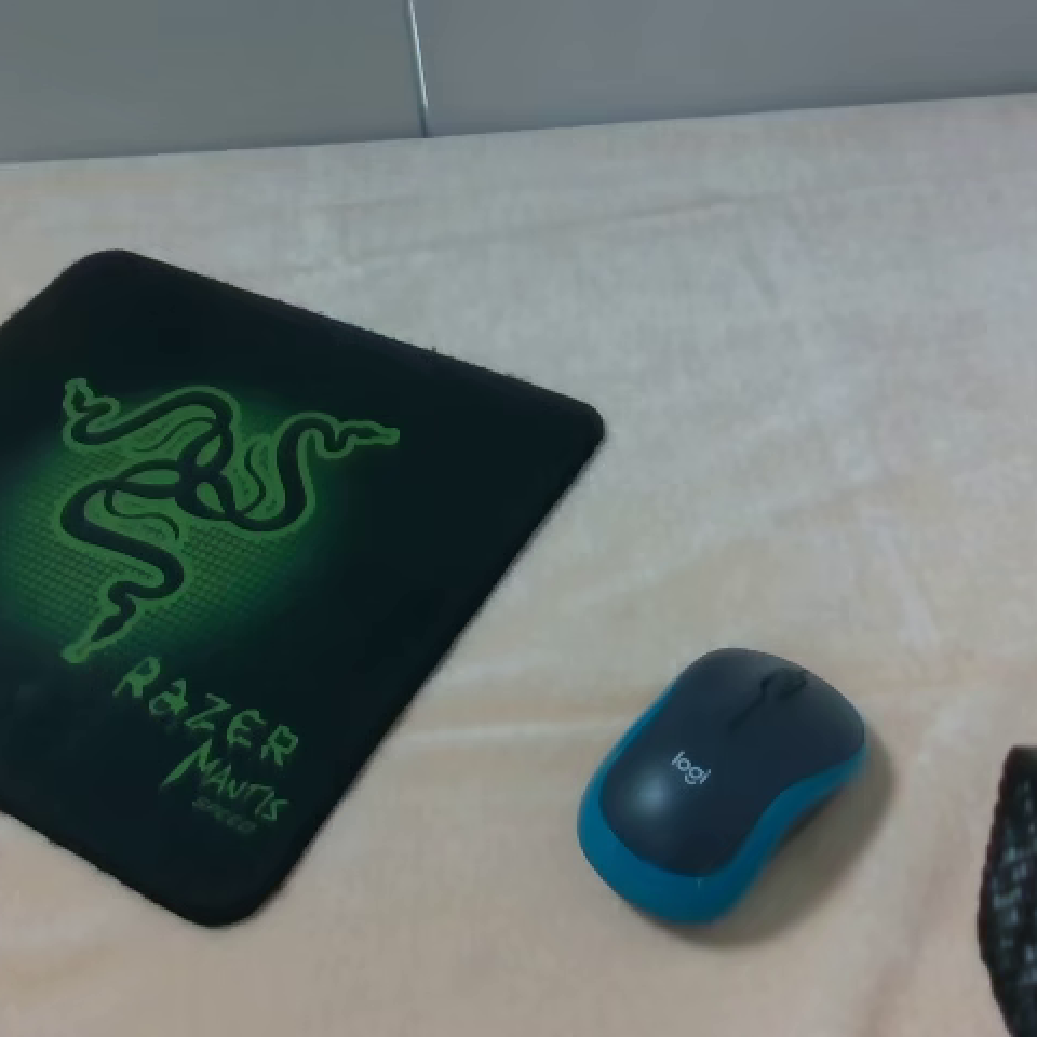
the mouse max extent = 4 in.
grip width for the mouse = 2 in.
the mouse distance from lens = 15 in.
